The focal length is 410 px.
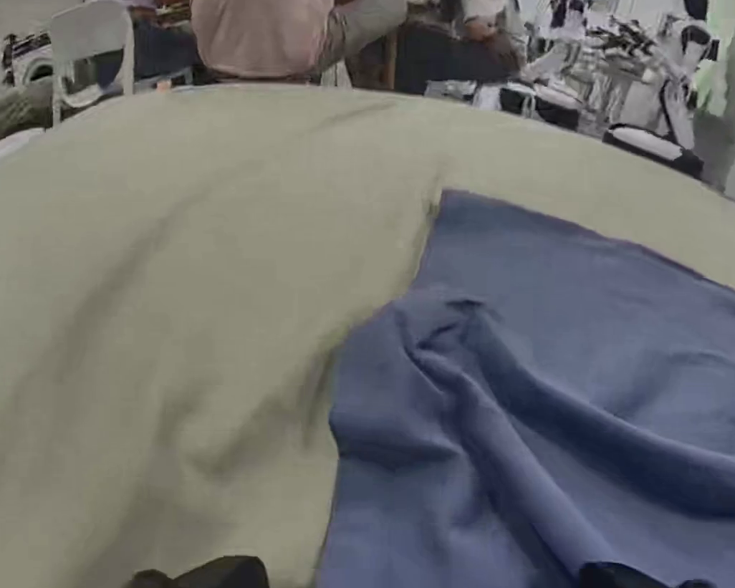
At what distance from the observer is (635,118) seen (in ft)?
8.970

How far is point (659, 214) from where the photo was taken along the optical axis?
387 millimetres

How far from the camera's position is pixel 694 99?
202.6 centimetres

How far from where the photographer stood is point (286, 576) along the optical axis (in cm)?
9.3

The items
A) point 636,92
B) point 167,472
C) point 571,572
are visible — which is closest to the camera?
point 571,572

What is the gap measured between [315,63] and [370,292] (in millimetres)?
1133

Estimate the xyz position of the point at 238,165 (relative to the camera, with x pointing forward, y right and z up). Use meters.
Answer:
(0.351, -0.116, 0.118)

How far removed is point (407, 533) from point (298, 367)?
79 mm

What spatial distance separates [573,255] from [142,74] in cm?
150.6

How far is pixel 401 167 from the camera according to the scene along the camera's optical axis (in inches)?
14.28

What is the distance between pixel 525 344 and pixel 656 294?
13.2 centimetres

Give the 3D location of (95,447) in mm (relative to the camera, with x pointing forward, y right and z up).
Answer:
(122, -102, -49)

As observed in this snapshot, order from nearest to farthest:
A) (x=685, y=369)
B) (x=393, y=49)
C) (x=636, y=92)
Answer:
1. (x=685, y=369)
2. (x=393, y=49)
3. (x=636, y=92)

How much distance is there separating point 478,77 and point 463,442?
1837mm

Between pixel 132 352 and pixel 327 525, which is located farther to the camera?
pixel 132 352

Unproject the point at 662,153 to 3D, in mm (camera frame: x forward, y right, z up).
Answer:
(2165, 1867, 1049)

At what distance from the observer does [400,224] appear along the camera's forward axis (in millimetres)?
267

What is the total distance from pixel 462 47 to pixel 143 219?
67.00 inches

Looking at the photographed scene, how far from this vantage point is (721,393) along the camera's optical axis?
0.157 m

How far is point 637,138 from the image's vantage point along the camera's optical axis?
7.390 feet

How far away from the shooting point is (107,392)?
0.143 metres

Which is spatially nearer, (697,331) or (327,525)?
(327,525)

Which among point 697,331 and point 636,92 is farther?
point 636,92
